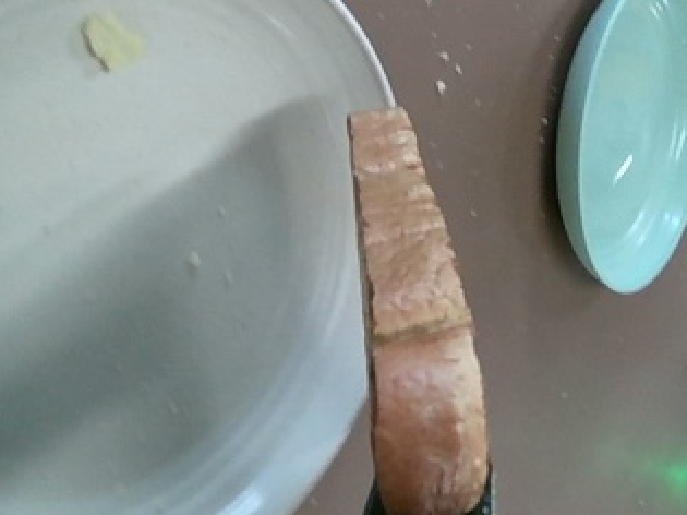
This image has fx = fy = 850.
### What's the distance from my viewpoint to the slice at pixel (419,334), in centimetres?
13.8 cm

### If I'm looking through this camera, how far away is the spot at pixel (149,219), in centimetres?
25.8 cm

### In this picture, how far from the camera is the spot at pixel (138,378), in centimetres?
26.7 cm

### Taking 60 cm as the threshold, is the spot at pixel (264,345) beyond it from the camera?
Nope

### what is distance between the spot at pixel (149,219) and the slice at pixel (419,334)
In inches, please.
5.5 in

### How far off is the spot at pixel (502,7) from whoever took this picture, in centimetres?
38.6 cm

